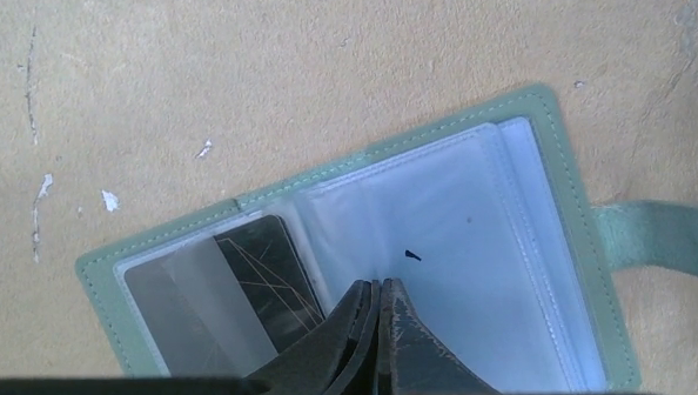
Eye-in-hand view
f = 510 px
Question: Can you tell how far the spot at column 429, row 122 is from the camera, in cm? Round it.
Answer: 15 cm or so.

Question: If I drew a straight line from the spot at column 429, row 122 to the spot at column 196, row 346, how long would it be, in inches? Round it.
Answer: Best guess: 4 in.

